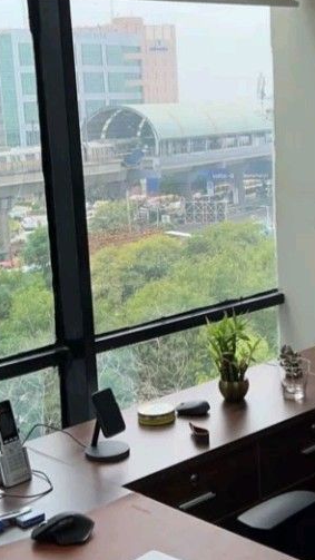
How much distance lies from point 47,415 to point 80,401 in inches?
9.7

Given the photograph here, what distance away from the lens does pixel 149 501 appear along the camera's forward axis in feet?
5.61

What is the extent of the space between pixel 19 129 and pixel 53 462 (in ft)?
3.10

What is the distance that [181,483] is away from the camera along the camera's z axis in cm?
194

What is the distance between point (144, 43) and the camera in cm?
110

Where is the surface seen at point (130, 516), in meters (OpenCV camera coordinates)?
(-0.05, 0.45, 1.65)

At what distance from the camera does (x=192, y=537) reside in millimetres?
1528

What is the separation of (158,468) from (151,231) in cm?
120

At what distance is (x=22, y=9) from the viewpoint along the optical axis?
2.39 meters

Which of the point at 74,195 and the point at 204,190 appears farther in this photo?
the point at 74,195

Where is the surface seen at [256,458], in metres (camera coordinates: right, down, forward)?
(0.24, 0.44, 2.10)

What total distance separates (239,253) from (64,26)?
1833mm

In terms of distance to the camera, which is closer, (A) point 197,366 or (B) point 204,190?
(B) point 204,190

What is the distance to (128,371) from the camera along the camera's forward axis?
50.0 inches

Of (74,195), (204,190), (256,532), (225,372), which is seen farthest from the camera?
(74,195)

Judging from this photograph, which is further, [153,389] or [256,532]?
[256,532]

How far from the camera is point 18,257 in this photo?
131cm

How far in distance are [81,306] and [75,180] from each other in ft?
1.72

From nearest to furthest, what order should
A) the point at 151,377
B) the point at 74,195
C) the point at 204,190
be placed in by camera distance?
1. the point at 204,190
2. the point at 151,377
3. the point at 74,195

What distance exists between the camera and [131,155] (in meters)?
0.88

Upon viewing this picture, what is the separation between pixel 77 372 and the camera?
2639 millimetres

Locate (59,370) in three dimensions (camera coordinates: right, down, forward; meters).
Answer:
(-0.30, 0.28, 2.65)

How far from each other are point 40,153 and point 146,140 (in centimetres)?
183
